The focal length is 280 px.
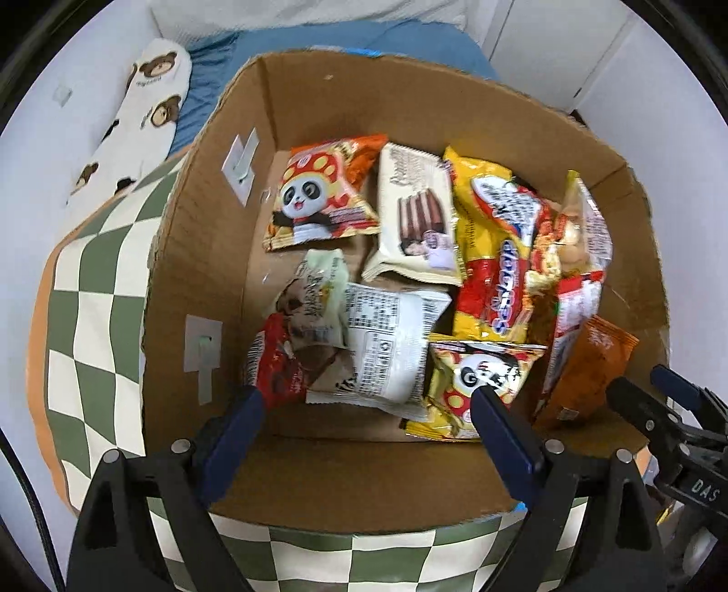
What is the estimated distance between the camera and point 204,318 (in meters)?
0.140

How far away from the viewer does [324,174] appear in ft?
0.531

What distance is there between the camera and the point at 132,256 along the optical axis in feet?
0.618

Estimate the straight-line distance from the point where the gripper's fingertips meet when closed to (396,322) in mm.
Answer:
48

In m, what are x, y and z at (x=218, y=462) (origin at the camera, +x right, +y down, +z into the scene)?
(-0.044, 0.046, 0.068)

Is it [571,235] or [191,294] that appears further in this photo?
[571,235]

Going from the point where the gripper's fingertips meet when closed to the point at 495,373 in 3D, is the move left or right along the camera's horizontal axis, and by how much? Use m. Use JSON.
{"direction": "right", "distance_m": 0.084}

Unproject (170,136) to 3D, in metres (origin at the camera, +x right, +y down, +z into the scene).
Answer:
(-0.627, -0.569, 0.626)

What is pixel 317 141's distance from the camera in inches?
8.04

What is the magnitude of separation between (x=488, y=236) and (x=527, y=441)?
16.1 centimetres

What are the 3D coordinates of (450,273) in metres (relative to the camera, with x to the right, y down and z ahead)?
(0.064, -0.027, 0.193)

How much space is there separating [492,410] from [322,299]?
11.3 cm

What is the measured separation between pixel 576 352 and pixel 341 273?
0.183 m

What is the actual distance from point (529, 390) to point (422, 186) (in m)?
0.187

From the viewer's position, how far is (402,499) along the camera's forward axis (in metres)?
0.107

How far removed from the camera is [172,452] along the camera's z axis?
0.063m

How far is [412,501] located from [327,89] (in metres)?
0.250

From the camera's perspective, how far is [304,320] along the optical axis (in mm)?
165

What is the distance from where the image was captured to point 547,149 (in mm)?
173

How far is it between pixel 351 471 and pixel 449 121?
24.7 centimetres

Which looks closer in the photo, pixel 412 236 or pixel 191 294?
pixel 191 294

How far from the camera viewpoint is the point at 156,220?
0.648 ft

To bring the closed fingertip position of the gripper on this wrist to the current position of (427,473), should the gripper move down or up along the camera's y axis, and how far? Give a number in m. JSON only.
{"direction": "down", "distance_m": 0.056}

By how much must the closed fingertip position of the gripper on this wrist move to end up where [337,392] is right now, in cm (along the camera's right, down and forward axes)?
(-1.4, 1.4, 3.0)
